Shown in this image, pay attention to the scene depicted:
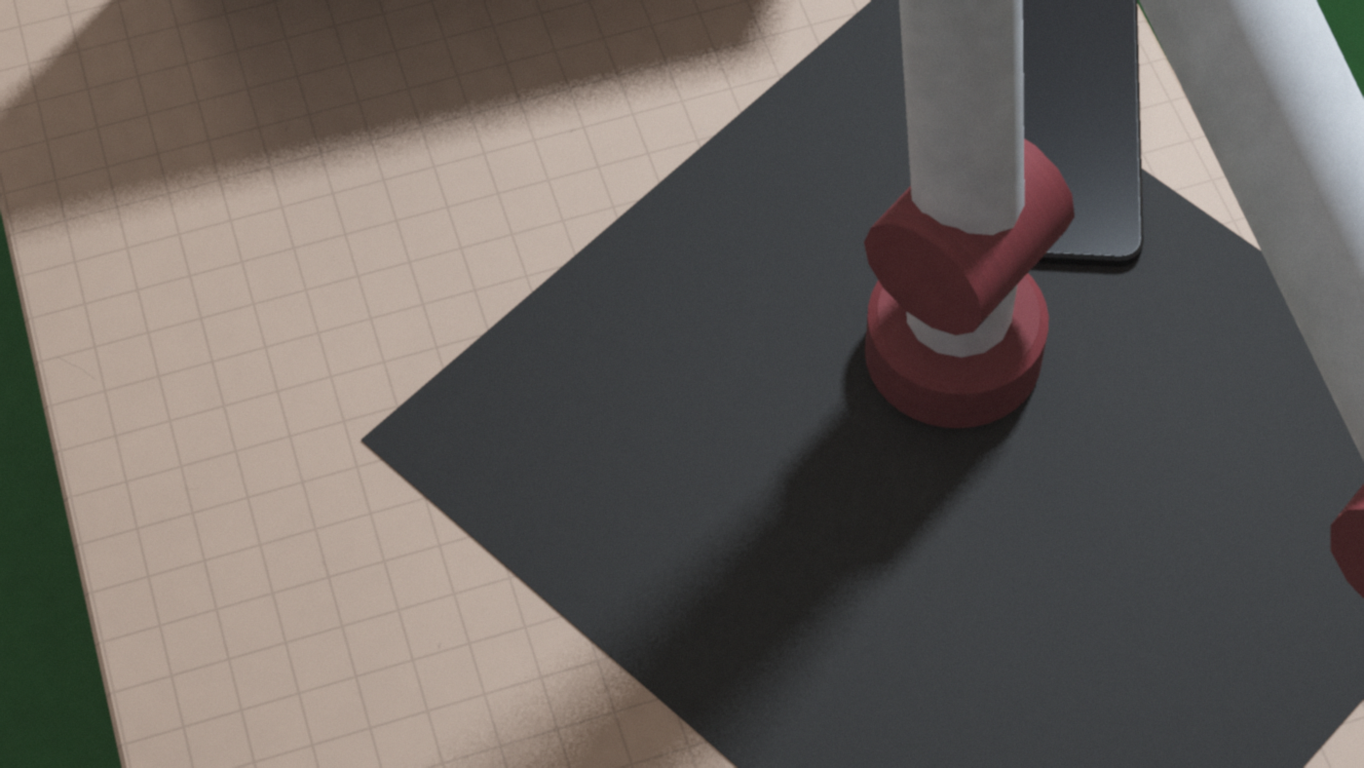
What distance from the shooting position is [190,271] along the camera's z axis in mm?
1130

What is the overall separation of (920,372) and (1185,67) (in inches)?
13.25

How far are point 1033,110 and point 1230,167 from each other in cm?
42.5

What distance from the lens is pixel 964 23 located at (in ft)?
2.92

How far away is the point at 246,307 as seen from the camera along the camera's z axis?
1.12m

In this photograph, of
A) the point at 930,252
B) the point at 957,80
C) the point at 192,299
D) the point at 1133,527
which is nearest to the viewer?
the point at 957,80

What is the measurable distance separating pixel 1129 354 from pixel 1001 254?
0.432ft

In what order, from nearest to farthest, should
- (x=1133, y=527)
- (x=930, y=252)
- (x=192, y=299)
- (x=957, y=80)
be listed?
(x=957, y=80) → (x=930, y=252) → (x=1133, y=527) → (x=192, y=299)

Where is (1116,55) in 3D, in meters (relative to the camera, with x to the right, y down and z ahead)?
(0.198, -0.150, 1.170)

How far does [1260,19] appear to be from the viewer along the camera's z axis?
28.15 inches

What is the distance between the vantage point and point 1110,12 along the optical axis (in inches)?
46.60

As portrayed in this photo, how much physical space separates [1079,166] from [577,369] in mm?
242

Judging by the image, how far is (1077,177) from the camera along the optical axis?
113.5 centimetres

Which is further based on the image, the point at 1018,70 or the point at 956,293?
the point at 956,293

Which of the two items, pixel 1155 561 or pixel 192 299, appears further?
pixel 192 299

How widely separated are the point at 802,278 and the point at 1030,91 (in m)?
0.14

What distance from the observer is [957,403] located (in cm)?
105.8

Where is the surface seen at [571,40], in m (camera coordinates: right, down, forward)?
(-0.051, -0.159, 1.193)

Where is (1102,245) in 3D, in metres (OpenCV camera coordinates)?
(0.183, -0.060, 1.116)

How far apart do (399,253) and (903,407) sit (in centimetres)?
23.4

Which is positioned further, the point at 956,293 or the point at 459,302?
the point at 459,302

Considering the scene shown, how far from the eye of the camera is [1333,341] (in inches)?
28.82

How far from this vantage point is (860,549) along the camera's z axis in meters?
1.05
